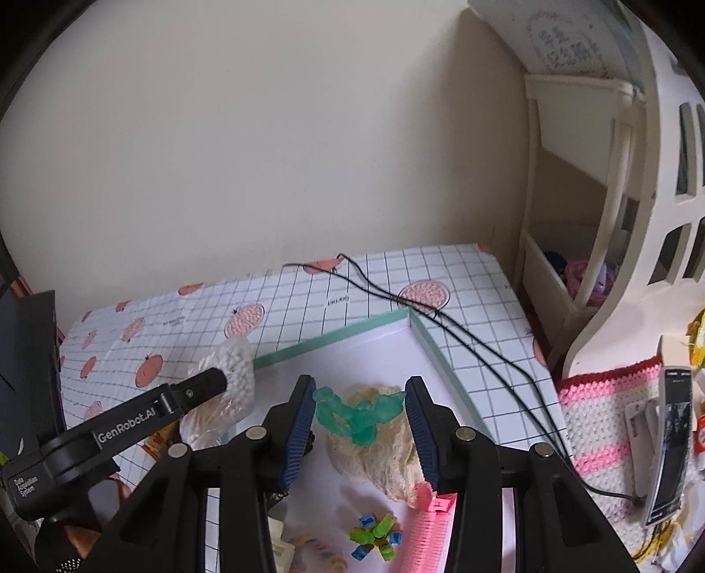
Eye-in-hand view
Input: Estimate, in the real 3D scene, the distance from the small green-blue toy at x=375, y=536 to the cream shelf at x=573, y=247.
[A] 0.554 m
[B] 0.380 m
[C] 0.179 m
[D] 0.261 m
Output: A
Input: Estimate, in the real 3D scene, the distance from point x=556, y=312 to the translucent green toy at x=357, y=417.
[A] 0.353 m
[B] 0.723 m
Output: A
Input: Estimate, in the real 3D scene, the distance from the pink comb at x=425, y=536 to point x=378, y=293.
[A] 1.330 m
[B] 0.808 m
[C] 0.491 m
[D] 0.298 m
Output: D
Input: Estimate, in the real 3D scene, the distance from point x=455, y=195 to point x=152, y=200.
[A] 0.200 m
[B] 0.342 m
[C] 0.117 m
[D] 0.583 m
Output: D
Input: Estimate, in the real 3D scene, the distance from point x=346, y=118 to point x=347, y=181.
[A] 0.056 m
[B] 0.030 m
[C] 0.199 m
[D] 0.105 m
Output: D
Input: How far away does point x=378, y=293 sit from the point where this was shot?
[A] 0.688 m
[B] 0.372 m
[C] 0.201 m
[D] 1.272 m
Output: B
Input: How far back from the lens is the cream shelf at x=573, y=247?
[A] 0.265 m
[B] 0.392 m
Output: B
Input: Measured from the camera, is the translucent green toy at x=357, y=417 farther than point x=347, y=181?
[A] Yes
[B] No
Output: B
